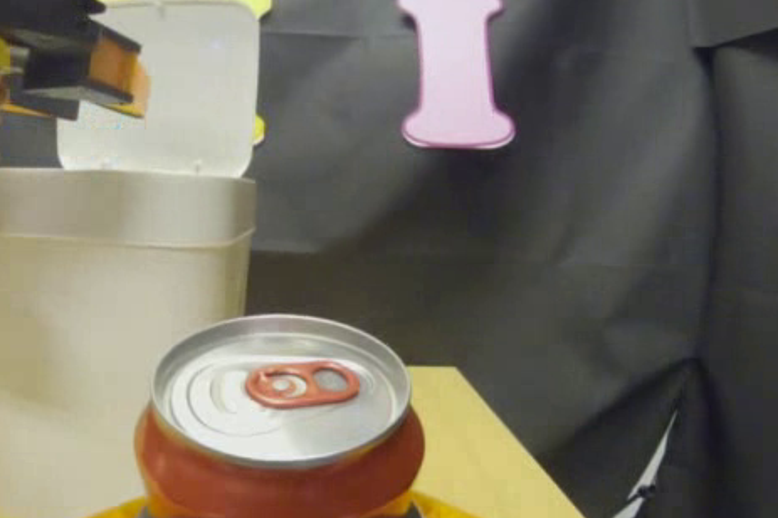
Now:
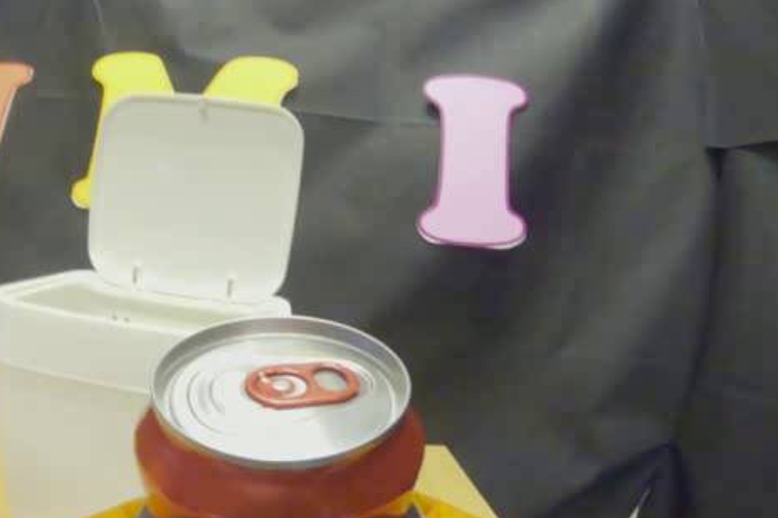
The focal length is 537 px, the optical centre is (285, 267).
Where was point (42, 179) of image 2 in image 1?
[27, 126]
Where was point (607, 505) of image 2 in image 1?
[634, 429]
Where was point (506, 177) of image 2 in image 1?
[489, 78]
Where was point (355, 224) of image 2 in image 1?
[338, 135]
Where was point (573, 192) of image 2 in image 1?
[562, 95]
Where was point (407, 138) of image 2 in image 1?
[385, 50]
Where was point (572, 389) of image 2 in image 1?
[583, 299]
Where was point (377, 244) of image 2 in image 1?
[362, 153]
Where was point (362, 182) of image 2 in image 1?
[343, 94]
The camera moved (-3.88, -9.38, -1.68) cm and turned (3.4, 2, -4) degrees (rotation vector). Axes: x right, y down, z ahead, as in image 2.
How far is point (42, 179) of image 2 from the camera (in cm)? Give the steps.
Match in image 1: (27, 126)
Lens distortion: too large to triangulate
Depth: about 84.6 cm
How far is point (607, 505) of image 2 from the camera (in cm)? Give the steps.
Match in image 1: (634, 429)
Lens distortion: too large to triangulate
Depth: about 75.0 cm
